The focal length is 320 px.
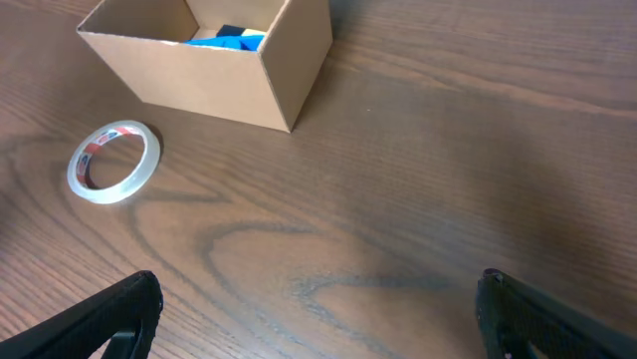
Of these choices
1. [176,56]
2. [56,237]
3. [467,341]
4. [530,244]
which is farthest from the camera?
[56,237]

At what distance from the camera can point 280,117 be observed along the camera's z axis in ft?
0.985

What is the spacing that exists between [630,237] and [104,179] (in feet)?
1.498

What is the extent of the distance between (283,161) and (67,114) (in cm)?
28.8

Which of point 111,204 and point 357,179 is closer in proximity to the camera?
point 357,179

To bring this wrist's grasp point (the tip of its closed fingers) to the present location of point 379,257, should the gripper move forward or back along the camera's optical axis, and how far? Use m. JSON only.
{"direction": "forward", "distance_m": 0.155}

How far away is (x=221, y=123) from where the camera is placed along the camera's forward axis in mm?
340

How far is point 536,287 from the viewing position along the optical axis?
0.732ft

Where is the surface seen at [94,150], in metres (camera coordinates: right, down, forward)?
(-0.242, -0.031, 0.349)

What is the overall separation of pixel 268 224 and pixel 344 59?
201 millimetres

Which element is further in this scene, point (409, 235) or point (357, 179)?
point (357, 179)

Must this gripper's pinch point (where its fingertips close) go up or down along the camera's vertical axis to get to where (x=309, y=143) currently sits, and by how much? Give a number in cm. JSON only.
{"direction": "up", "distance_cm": 6.8}

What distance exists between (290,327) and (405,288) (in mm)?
90

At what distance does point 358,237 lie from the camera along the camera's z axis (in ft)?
0.853

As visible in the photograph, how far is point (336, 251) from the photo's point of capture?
0.845 ft

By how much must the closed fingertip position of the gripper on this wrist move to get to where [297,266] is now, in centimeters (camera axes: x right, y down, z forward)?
(-1.4, 3.6, 16.2)

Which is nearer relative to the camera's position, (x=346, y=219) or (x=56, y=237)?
(x=346, y=219)

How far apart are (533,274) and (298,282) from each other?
0.561ft

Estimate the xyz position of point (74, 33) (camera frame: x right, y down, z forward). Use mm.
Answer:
(-353, -211, 467)

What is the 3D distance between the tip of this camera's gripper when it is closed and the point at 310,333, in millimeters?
159

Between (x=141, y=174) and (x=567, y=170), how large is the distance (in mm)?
380

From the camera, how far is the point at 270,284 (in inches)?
9.99

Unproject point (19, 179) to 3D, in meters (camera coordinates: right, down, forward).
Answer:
(-0.323, 0.002, 0.349)

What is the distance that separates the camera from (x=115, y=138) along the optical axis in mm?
355

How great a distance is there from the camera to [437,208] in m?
0.261

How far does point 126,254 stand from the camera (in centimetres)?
28.6

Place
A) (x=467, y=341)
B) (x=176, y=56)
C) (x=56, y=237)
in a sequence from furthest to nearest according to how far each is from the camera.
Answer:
(x=56, y=237) > (x=176, y=56) > (x=467, y=341)
